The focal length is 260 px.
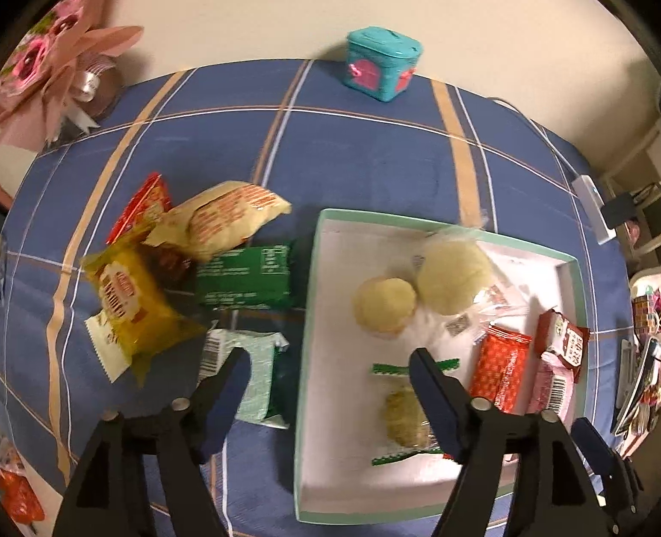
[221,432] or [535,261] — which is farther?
[535,261]

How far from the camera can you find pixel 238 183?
17.9 centimetres

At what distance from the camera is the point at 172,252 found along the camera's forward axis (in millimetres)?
178

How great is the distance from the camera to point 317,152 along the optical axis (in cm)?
24.3

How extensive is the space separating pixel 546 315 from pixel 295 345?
0.780 ft

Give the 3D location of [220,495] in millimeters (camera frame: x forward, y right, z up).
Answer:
(136, -88, -179)

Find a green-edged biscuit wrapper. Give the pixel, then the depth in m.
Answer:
(404, 412), 0.152 m

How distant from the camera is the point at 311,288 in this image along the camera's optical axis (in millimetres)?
170

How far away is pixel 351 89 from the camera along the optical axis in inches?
11.30

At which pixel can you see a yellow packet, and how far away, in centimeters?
(124, 301), 12.8 centimeters

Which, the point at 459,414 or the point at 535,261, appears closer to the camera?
the point at 459,414

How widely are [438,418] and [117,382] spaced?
0.806 feet

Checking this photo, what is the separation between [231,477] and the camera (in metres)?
0.144

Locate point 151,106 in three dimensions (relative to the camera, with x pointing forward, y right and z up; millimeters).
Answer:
(273, -269, 253)

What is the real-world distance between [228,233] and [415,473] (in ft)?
0.759

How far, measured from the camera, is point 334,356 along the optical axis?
182 millimetres

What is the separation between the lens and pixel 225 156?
0.776 ft

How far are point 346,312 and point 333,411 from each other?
0.246ft
